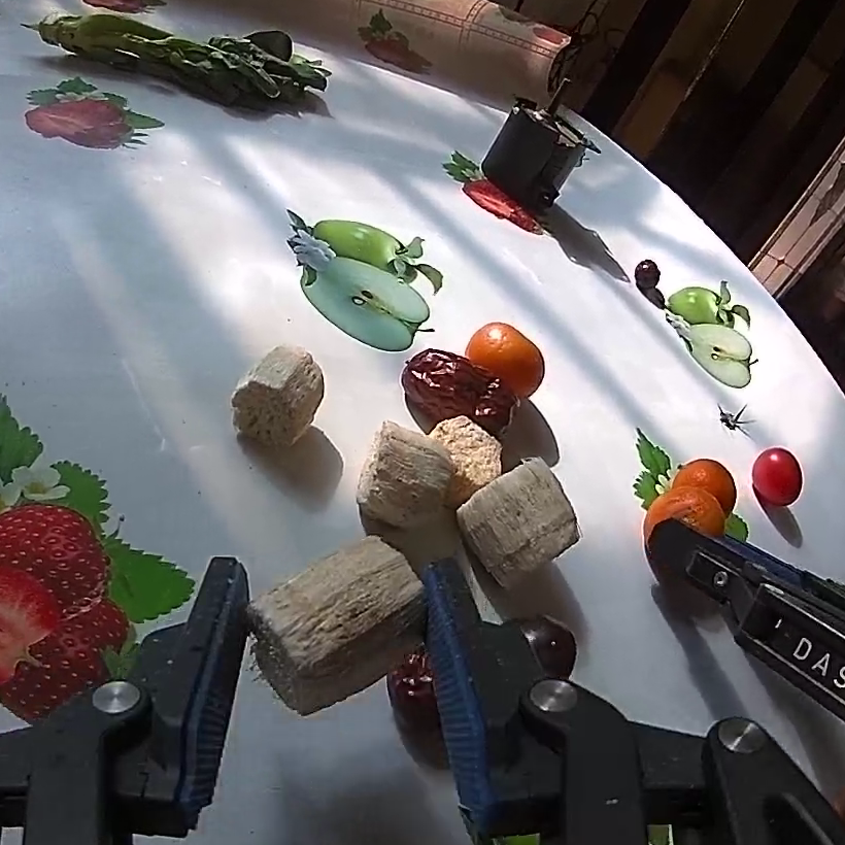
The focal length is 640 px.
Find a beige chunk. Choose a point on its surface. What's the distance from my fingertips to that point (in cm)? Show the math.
Where the fingertips would meet: pixel (334, 574), depth ≈ 13.1 cm
Beige chunk: pixel (518, 521), depth ≈ 17.8 cm
Ahead = object depth − fingertip depth = 17.8 − 13.1 = 4.7 cm
Right of the fingertips ≈ 5.4 cm
Down from the fingertips ≈ -0.2 cm
Straight-line distance = √(ahead² + right² + down²) = √(4.7² + 5.4² + (-0.2)²) = 7.2 cm
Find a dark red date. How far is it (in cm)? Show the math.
Location: (443, 386)
Edges: (406, 365), (505, 426)
Size in pixels = √((505 − 406)² + (426 − 365)²) = 116 px
Real size ≈ 4.1 cm
Distance = focal length × real size ÷ size in pixels = 640 × 4.1 ÷ 116 = 22.6 cm
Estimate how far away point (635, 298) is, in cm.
37.8
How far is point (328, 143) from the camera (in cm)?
35.6
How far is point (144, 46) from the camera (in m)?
0.33
